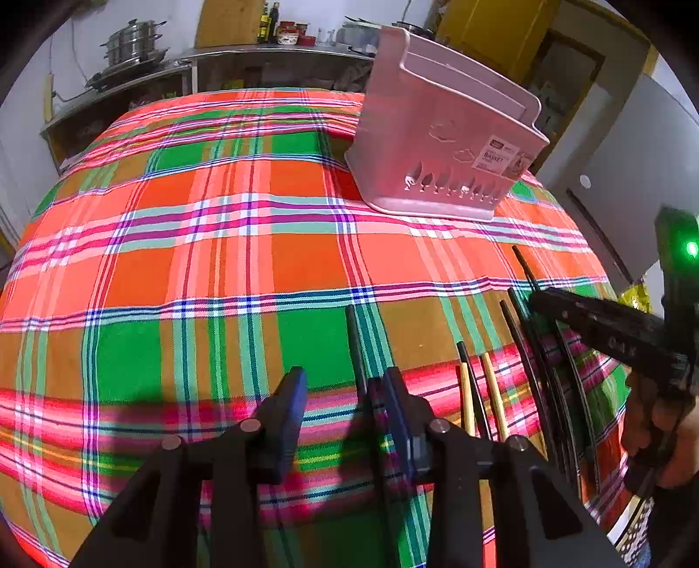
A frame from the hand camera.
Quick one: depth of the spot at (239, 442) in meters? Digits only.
0.067
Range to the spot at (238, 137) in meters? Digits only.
0.210
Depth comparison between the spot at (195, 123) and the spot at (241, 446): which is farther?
spot at (195, 123)
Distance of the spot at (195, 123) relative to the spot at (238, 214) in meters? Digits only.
0.188
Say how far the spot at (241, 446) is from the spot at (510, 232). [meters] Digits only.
0.290
